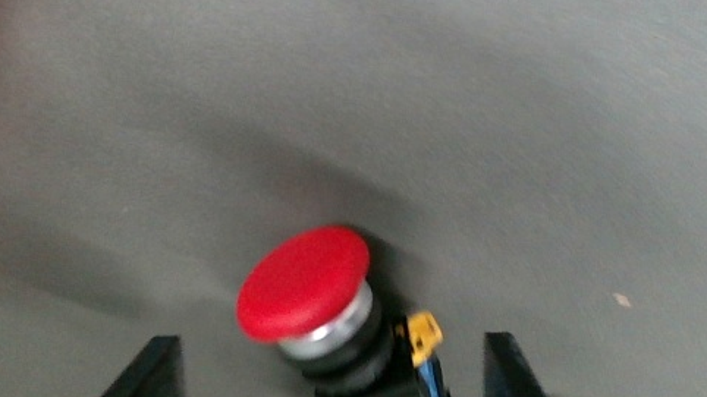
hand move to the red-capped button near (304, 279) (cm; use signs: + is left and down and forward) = [+0.6, -3.4, -1.9]
